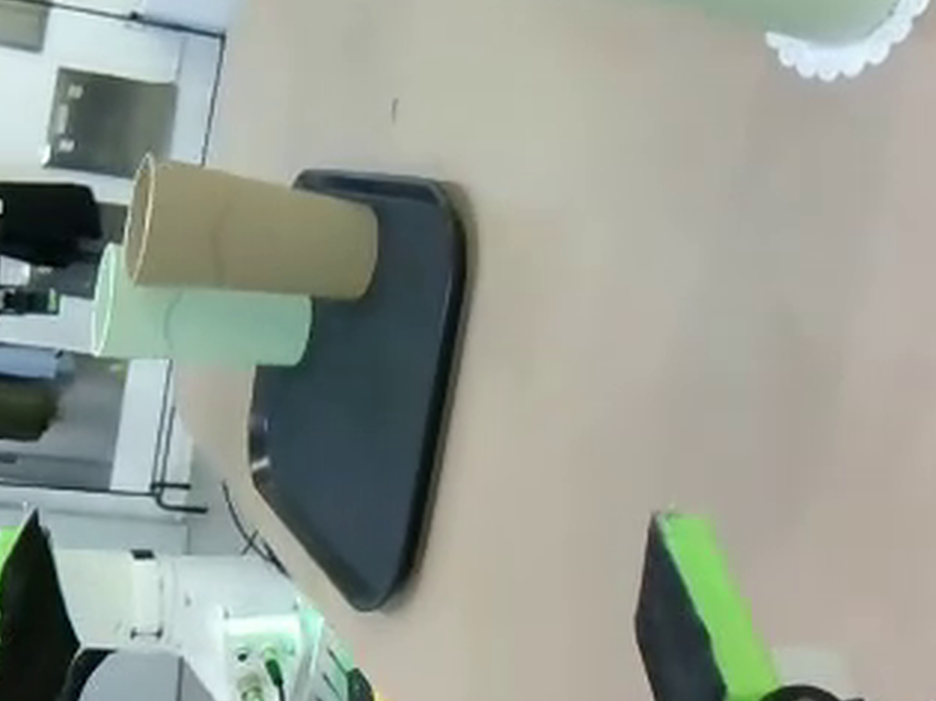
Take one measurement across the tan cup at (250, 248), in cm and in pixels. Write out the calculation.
Real size: about 6.8 cm
Edges: (247, 289), (255, 182)
Size in the image = sqrt((255 - 247)^2 + (289 - 182)^2) = 107 px
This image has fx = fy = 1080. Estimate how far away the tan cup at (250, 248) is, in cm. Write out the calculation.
Depth = focal length * real size / size in the image = 1080 * 6.8 / 107 = 68.6 cm
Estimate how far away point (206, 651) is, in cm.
109.3
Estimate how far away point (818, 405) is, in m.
0.332
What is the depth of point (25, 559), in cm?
12.7
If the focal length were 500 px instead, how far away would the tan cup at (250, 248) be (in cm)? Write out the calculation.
Depth = focal length * real size / size in the image = 500 * 6.8 / 107 = 31.8 cm
